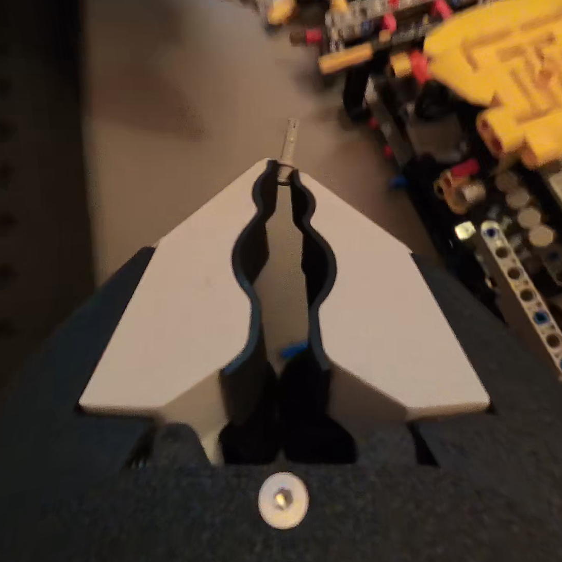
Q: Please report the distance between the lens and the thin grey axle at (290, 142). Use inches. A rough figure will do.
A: 8 in
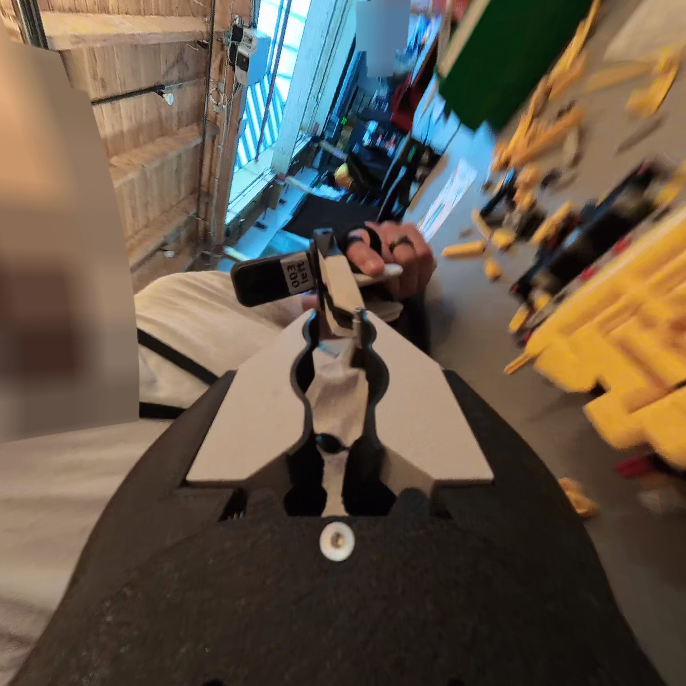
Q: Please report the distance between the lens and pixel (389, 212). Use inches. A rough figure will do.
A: 37 in
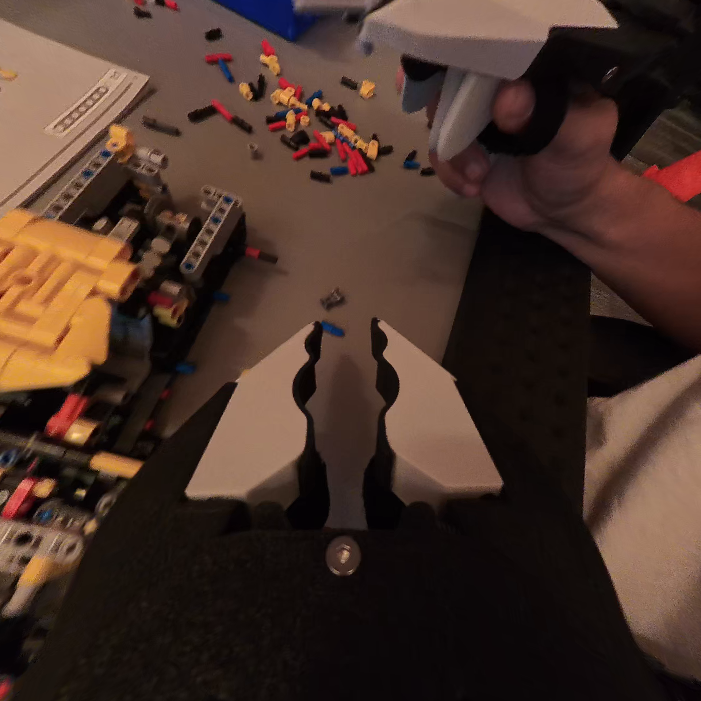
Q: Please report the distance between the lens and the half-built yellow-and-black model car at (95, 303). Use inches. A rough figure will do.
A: 4 in
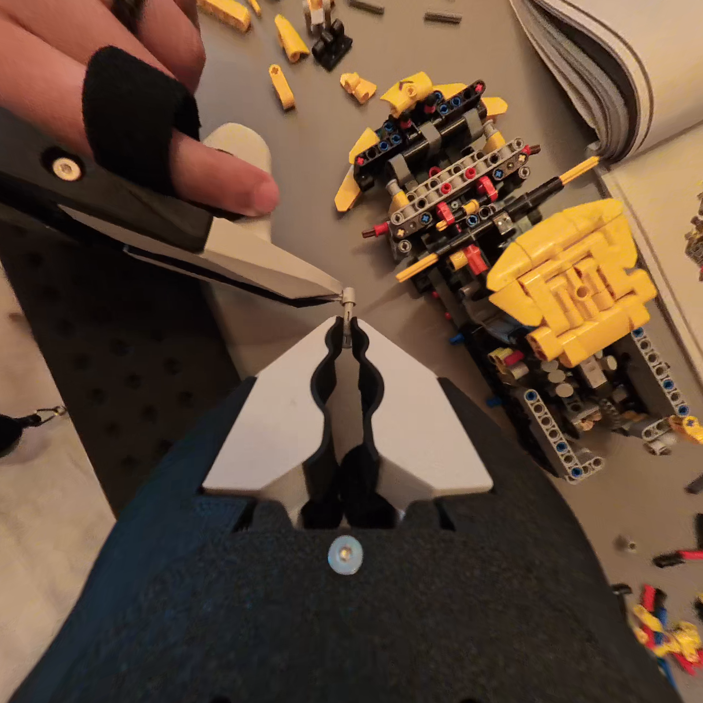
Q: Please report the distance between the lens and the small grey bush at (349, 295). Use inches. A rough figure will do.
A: 6 in
